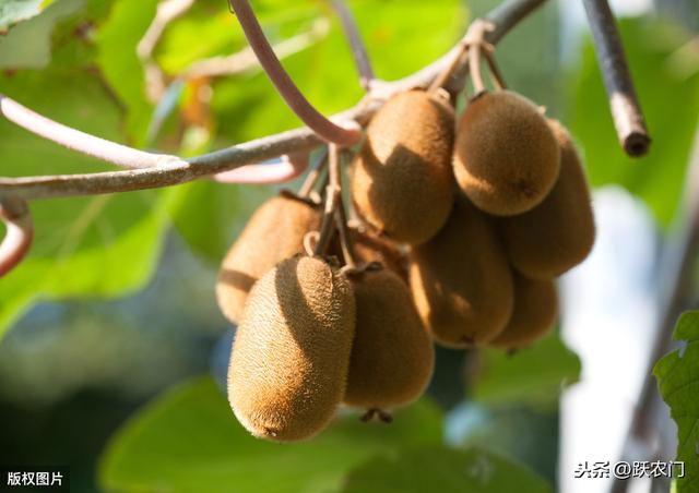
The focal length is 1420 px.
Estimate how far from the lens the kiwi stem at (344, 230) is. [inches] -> 20.9 inches
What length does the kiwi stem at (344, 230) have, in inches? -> 1.6 inches
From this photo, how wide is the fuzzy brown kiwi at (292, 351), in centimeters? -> 3.9 centimeters
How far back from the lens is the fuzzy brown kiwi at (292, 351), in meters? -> 0.480 meters
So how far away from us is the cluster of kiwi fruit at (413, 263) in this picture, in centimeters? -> 54.4 centimeters
